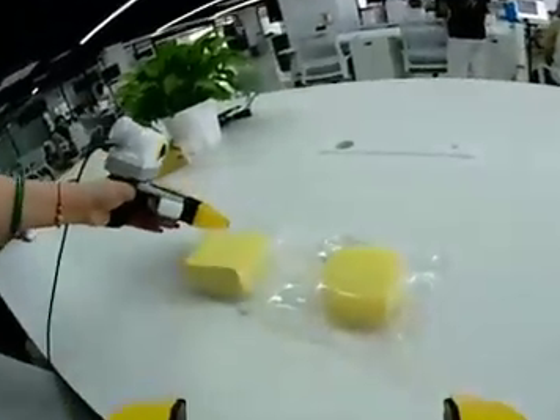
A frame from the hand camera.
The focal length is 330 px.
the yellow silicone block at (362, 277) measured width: 0.074 m
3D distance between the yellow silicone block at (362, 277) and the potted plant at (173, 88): 0.674 m
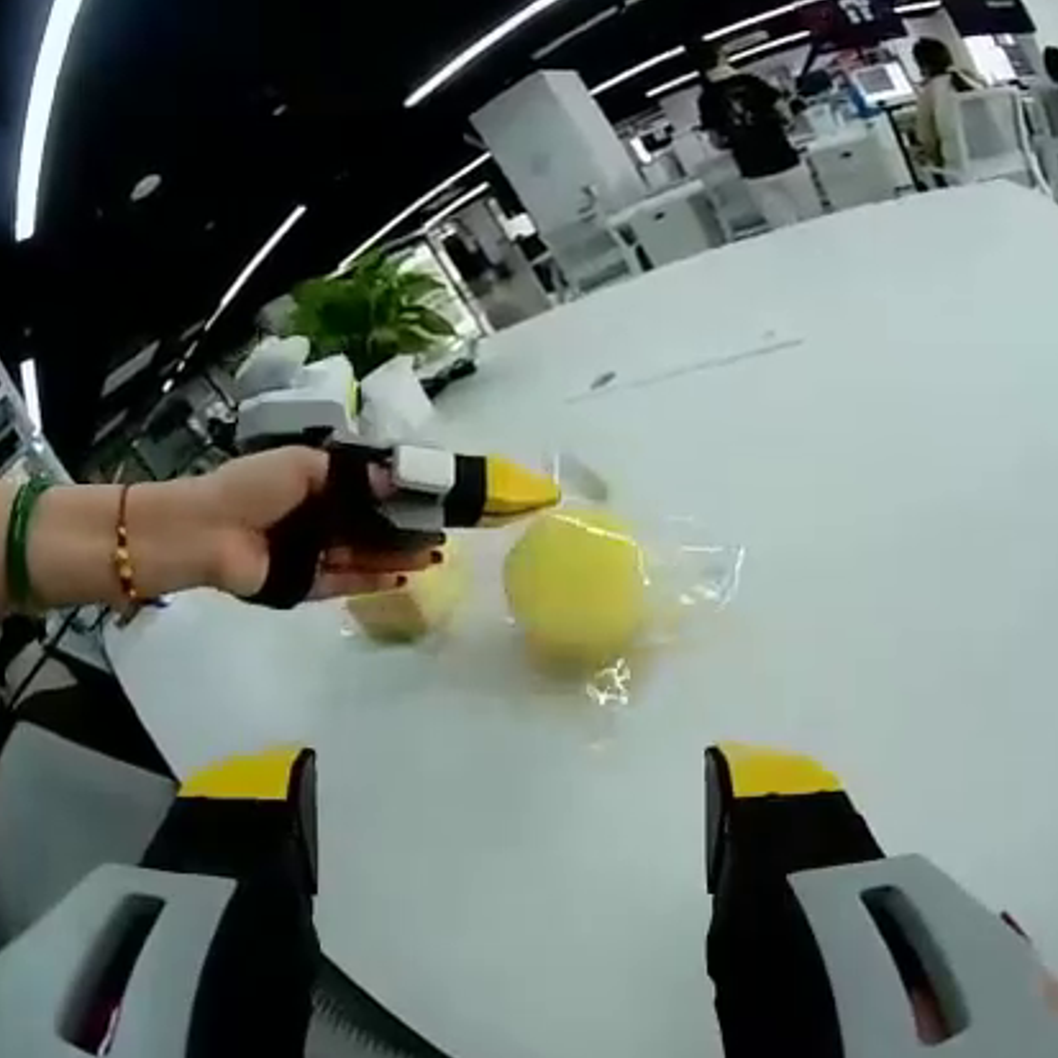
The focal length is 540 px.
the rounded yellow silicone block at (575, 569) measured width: 0.071 m
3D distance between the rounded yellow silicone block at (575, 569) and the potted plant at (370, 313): 0.733 m
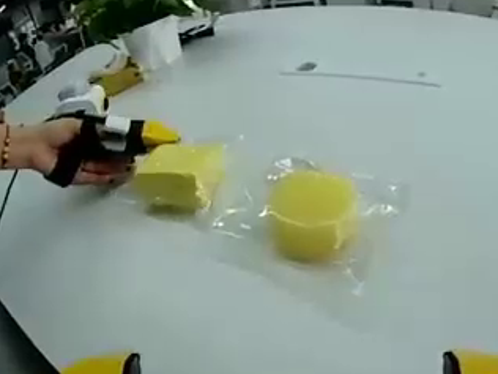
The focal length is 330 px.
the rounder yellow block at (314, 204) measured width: 0.071 m
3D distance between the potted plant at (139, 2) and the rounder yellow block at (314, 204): 0.697 m
